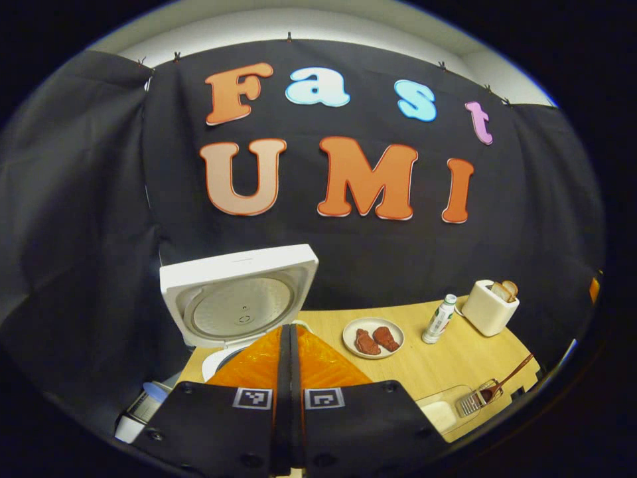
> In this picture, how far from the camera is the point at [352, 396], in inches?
The point at [352, 396] sits about 2.5 in away.
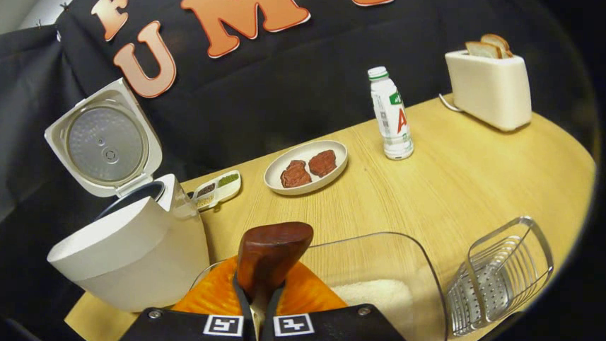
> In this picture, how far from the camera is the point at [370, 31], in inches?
The point at [370, 31] sits about 22.6 in away.
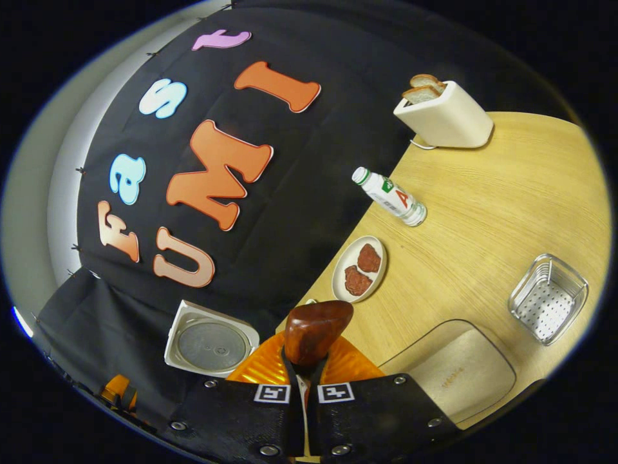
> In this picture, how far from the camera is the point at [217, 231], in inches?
The point at [217, 231] sits about 29.7 in away.
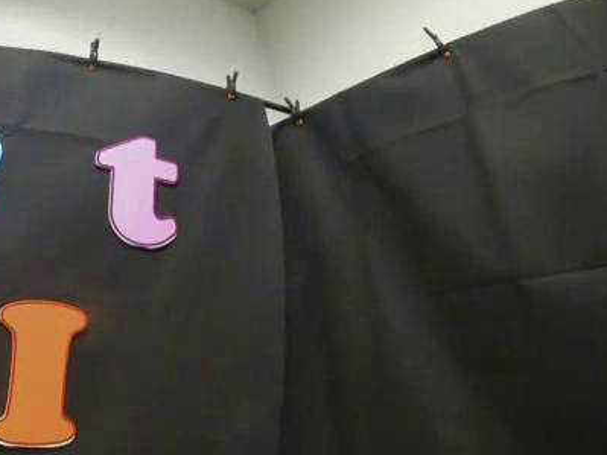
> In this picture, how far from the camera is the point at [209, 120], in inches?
The point at [209, 120] sits about 48.9 in away.
